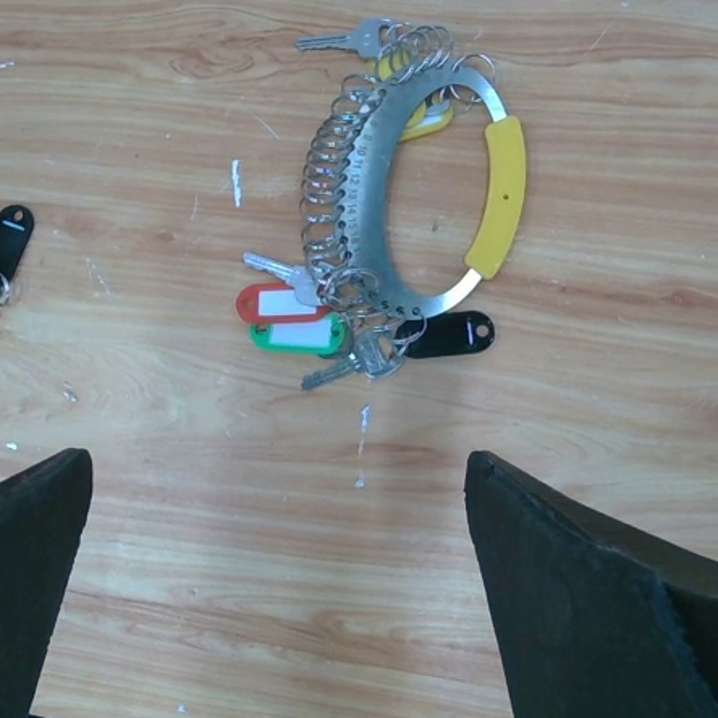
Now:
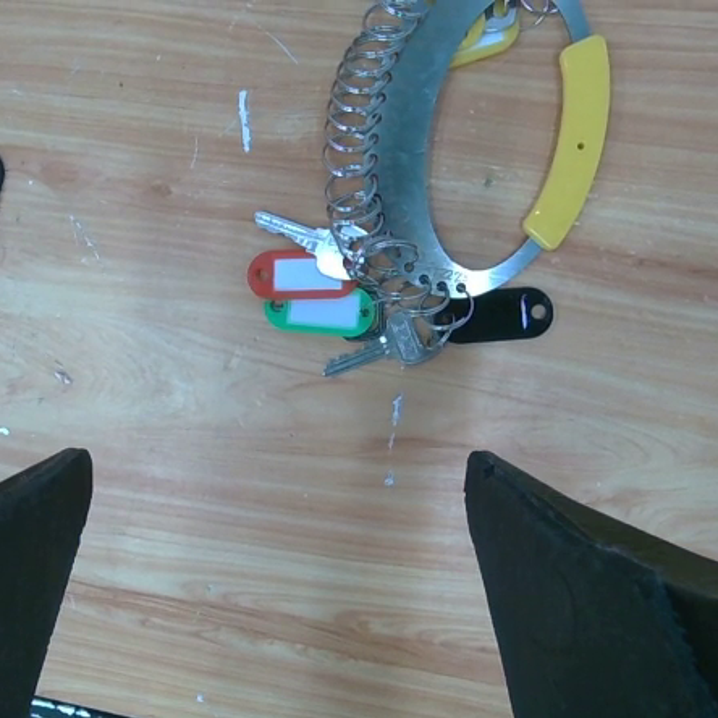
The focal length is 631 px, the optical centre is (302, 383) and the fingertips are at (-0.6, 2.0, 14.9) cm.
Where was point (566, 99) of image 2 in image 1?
[491, 163]
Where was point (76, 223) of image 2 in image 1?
[92, 265]
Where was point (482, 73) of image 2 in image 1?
[426, 146]
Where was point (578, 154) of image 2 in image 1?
[504, 203]
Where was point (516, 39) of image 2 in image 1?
[451, 121]
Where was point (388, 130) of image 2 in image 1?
[352, 186]
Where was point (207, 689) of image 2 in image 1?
[189, 697]
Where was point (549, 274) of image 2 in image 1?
[489, 300]
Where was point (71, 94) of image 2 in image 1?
[95, 163]
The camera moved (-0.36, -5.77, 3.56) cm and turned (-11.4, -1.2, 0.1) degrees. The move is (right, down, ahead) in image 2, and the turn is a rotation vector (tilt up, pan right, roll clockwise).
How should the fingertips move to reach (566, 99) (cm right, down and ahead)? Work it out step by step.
Same point in image 1: (491, 163)
Lens distortion: small
Without the rotation = (491, 163) rotated by (11.4, 1.2, -0.1) degrees = (524, 7)
Parallax in y = 7 - 99 = -92 px
Pixels from centre = 7 - 383 = -376 px
Depth = (focal length * move down - pixels from centre * move ahead) / parallax = (631 * (-5.77) - (-376) * 3.56) / (-92) = (-3640.87 - (-1338.56)) / (-92) = -2302.31 / (-92) = 25.0 cm
Right of the camera ≈ 10.6 cm
Down from the camera ≈ -11.4 cm
Offset = (right, down, depth) - fingertips = (10.6, -11.4, 25.0) - (-0.6, 2.0, 14.9) = (11.2, -13.4, 10.1) cm
Between the fingers? no
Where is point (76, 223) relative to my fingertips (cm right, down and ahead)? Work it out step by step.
Same point in image 1: (92, 265)
Lens distortion: small
Without the rotation = (92, 265) rotated by (11.4, 1.2, -0.1) degrees = (94, 130)
Parallax in y = 130 - 223 = -93 px
Pixels from centre = 130 - 383 = -253 px
Depth = (focal length * move down - pixels from centre * move ahead) / parallax = (631 * (-5.77) - (-253) * 3.56) / (-93) = (-3640.87 - (-900.68)) / (-93) = -2740.19 / (-93) = 29.5 cm
Right of the camera = (x - centre x) * depth / focal length = (76 - 302) * 29.5 / 631 = -10.6 cm
Down from the camera = (y - centre y) * depth / focal length = (223 - 383) * 29.5 / 631 = -7.5 cm
Offset = (right, down, depth) - fingertips = (-10.6, -7.5, 29.5) - (-0.6, 2.0, 14.9) = (-10.0, -9.5, 14.6) cm
Between the fingers? no
